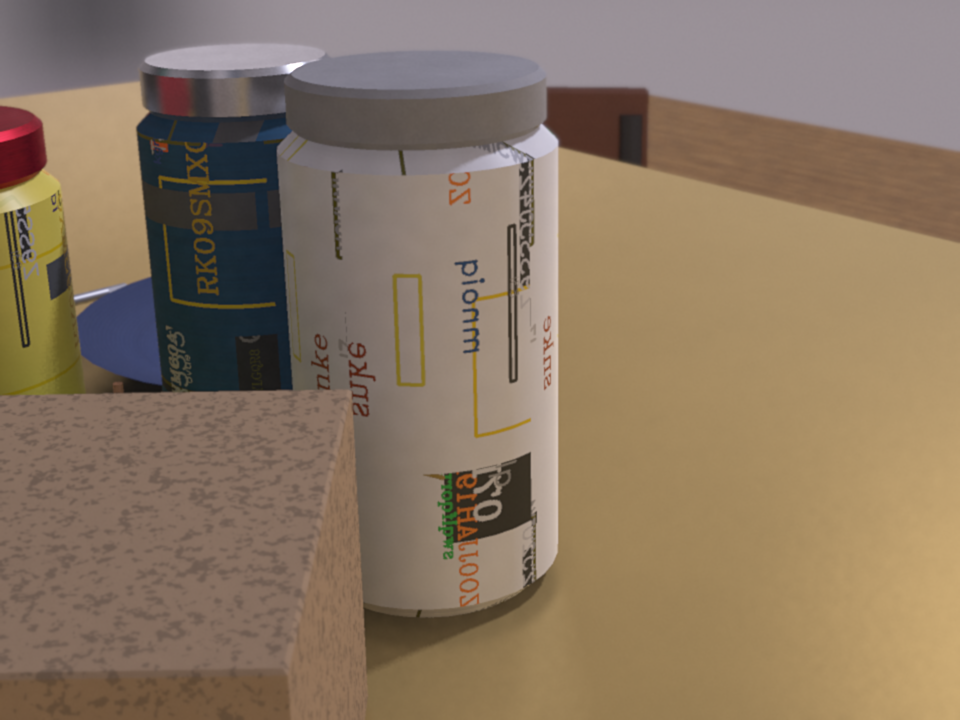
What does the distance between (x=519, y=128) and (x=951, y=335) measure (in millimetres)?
316

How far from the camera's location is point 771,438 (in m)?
0.512

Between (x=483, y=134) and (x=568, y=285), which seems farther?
(x=568, y=285)

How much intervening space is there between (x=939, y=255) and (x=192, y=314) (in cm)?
42.9

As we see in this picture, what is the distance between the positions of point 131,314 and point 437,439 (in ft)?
0.923

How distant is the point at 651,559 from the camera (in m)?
0.429

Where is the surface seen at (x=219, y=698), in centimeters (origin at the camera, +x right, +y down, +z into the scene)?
(-4.0, 5.3, 22.4)

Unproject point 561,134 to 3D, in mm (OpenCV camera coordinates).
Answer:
(101, -278, 1778)

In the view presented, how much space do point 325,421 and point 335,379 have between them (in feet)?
0.204

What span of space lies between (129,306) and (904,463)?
0.330 meters

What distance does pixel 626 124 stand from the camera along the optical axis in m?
1.749

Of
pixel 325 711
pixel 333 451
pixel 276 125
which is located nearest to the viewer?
pixel 325 711

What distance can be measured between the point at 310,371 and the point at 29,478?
0.348 ft

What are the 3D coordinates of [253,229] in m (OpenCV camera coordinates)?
(-0.067, -0.038, 0.424)

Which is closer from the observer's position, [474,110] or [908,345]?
[474,110]

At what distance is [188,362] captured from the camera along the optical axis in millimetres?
443

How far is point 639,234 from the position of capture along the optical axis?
0.770 metres

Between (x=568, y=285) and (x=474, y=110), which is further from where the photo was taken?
(x=568, y=285)

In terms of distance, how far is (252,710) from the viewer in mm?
225

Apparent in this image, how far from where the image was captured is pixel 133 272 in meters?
0.720

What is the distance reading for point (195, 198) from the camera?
0.422 m

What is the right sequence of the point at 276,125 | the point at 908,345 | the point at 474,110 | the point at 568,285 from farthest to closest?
the point at 568,285, the point at 908,345, the point at 276,125, the point at 474,110

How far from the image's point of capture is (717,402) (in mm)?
545
